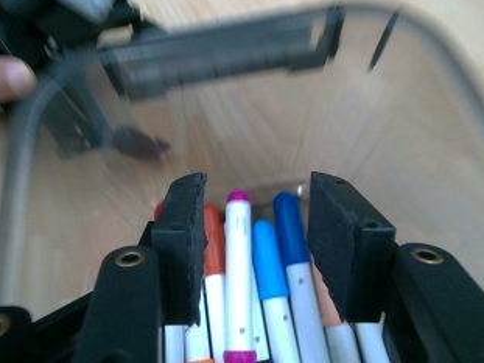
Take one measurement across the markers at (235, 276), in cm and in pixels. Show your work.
Real size ≈ 1.5 cm
Edge pixels: (226, 276), (252, 276)
Size in the image = 252 − 226 = 26 px
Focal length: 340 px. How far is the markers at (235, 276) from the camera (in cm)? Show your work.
Distance = focal length × real size / size in the image = 340 × 1.5 / 26 = 19.6 cm
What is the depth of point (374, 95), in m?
0.155
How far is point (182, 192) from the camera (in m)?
0.091
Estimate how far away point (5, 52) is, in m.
0.190
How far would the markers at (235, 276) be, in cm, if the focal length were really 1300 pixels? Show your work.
Distance = focal length × real size / size in the image = 1300 × 1.5 / 26 = 75.0 cm
